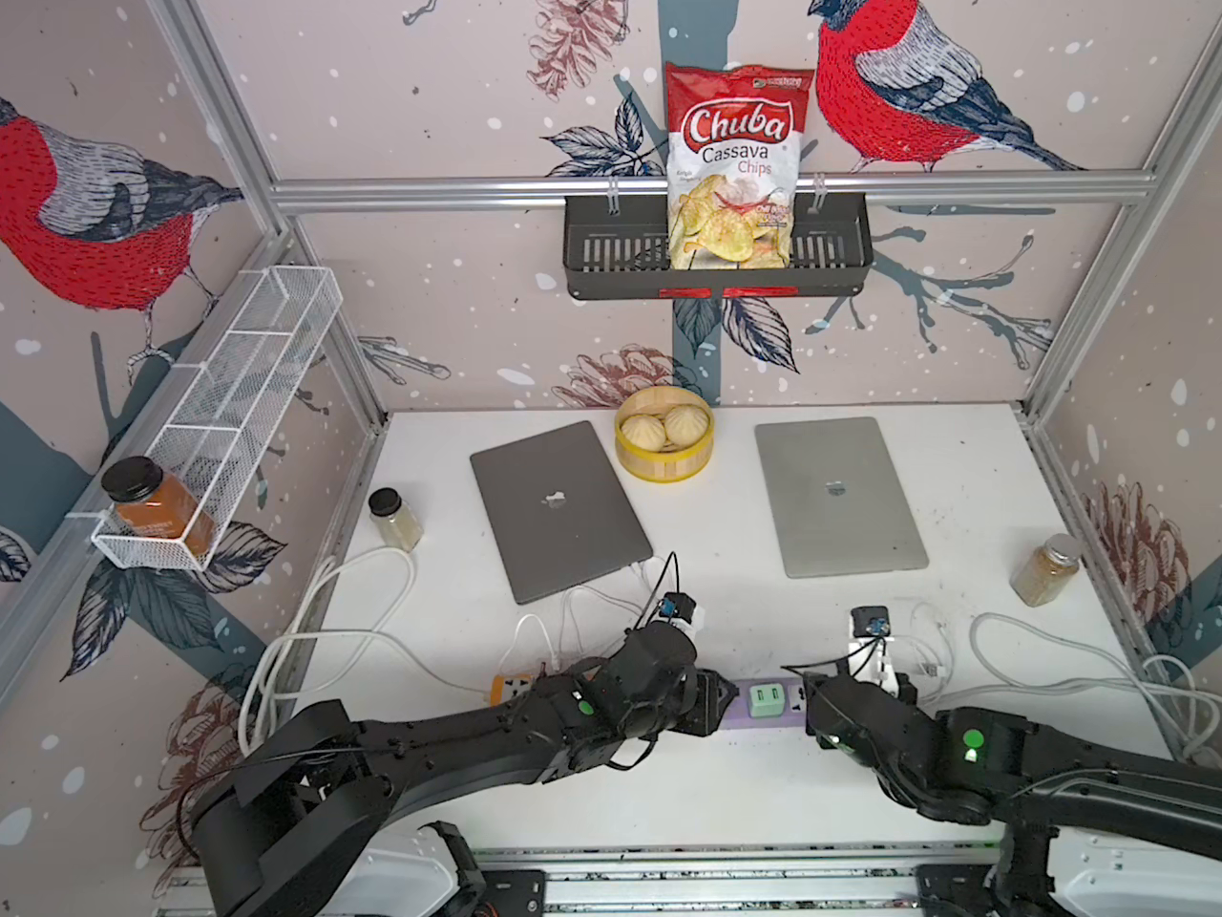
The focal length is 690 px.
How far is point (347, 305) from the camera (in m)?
1.112
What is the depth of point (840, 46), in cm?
84.9
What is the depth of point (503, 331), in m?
1.152
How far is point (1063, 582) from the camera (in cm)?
94.3
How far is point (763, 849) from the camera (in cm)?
80.4
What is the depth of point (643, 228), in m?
0.953
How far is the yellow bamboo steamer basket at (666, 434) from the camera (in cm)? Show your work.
Physical span ≈ 16.3 cm
Edges: (616, 434), (716, 434)
Span in the image = 716 - 616 = 100 px
Depth = focal length * physical span / span in the image = 690 * 16.3 / 100 = 112.5 cm
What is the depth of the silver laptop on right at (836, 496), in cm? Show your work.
Physical span ≈ 21.6 cm
Edges: (772, 509), (900, 483)
Span in the image = sqrt((900 - 772)^2 + (509 - 483)^2) = 131 px
Depth = focal length * physical span / span in the image = 690 * 21.6 / 131 = 113.8 cm
